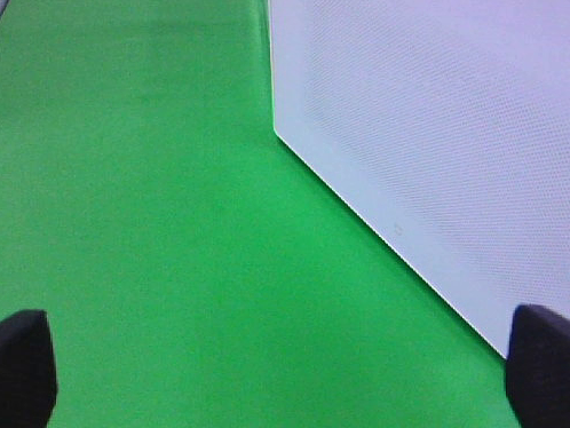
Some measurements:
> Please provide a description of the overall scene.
The scene shows a plain, bright green surface. A pale grey or white object with a flat, finely textured face stands on the right side, extending beyond the top and right edges of the picture.
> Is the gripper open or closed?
It is open.
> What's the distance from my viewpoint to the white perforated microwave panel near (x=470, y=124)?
approximately 12.3 inches
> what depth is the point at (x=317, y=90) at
approximately 17.2 inches
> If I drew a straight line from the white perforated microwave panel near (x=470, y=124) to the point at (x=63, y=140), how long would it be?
approximately 15.7 inches
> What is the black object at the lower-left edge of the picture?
It is one of the gripper's fingers.
